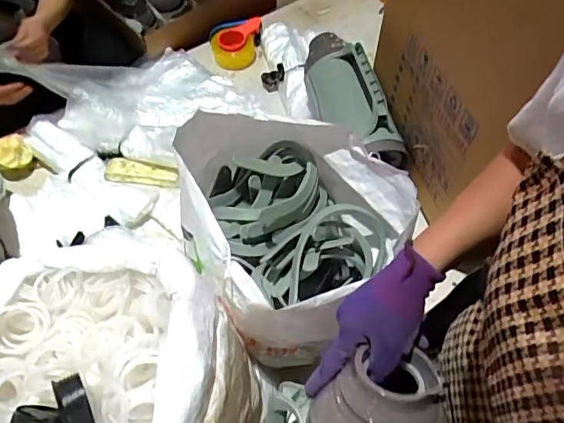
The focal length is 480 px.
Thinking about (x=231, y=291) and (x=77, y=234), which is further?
(x=77, y=234)

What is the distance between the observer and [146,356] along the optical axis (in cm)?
61.8

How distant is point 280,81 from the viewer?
1.284 metres

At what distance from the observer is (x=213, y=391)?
0.618m

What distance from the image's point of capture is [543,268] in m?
0.292

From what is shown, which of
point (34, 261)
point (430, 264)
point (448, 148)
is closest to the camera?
point (430, 264)

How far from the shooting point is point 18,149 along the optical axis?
45.13 inches

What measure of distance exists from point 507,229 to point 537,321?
6.9 cm

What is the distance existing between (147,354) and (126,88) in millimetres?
824

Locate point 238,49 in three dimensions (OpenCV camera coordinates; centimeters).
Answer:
(-12.0, -44.7, 132.6)

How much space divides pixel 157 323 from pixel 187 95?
79.0 cm

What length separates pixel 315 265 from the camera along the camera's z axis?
0.821 m

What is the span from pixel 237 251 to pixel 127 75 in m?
0.700

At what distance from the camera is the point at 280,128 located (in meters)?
0.834

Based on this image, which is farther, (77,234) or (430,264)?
(77,234)

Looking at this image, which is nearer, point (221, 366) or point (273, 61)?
point (221, 366)

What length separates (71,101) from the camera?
3.814 ft

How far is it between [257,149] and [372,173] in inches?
8.93

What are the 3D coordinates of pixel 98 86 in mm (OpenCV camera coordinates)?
(-450, -307, 1179)

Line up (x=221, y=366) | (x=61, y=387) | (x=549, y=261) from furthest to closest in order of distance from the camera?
(x=221, y=366) → (x=61, y=387) → (x=549, y=261)

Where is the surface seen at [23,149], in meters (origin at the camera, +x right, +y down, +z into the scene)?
(-0.628, -0.150, 1.166)

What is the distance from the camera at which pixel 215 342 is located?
62.7 cm

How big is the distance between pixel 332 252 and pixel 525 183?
529mm
